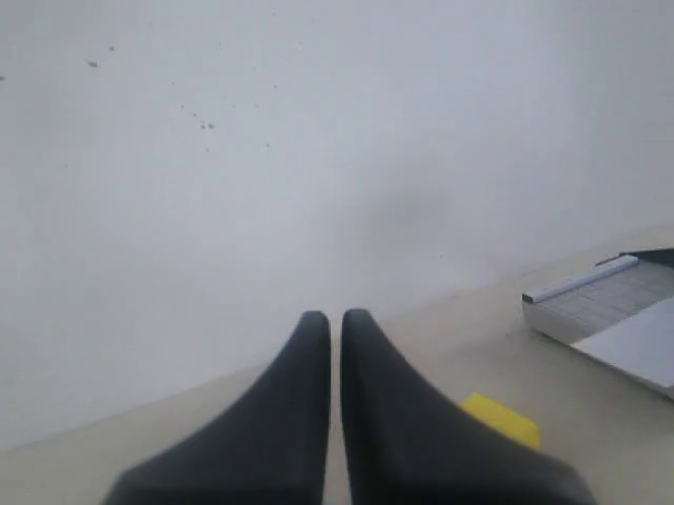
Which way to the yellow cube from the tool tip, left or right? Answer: right
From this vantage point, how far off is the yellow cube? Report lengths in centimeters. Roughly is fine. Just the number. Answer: 40
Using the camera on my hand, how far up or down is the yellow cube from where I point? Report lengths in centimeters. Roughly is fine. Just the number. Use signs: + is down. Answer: +20
